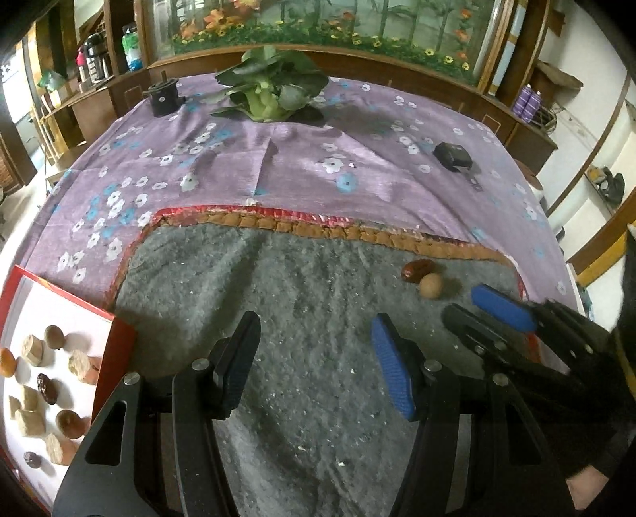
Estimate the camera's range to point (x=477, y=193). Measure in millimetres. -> ~276 millimetres.
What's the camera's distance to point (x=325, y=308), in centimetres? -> ~17.1 centimetres.
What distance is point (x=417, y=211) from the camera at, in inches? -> ~9.0 inches.
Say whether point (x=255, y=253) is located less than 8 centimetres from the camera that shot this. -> No.
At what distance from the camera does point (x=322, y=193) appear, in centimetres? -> ~23.1 centimetres.
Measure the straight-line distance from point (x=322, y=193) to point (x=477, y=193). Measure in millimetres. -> ~225 millimetres.
